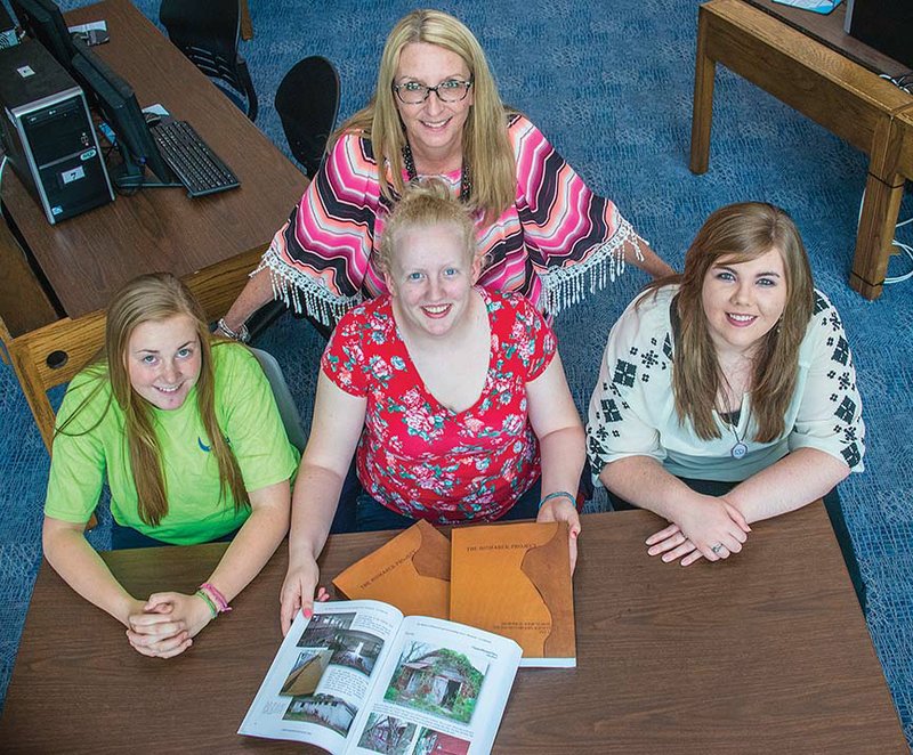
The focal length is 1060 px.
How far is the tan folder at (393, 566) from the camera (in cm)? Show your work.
Edge pixels: (332, 582), (450, 582)
Real span ≈ 19.8 cm
Apparent span = 450 - 332 = 118 px
Distance from the camera = focal length × real span / apparent span = 1060 × 19.8 / 118 = 177.9 cm
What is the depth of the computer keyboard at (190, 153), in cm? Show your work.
Edge pixels: (166, 118), (218, 193)
Real span ≈ 25.3 cm
Apparent span = √((218 - 166)² + (193 - 118)²) = 91 px
Distance from the camera = focal length × real span / apparent span = 1060 × 25.3 / 91 = 294.7 cm
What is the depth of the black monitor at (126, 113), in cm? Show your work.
Edge pixels: (75, 38), (150, 187)
Real span ≈ 43.7 cm
Apparent span = √((150 - 75)² + (187 - 38)²) = 167 px
Distance from the camera = focal length × real span / apparent span = 1060 × 43.7 / 167 = 277.4 cm
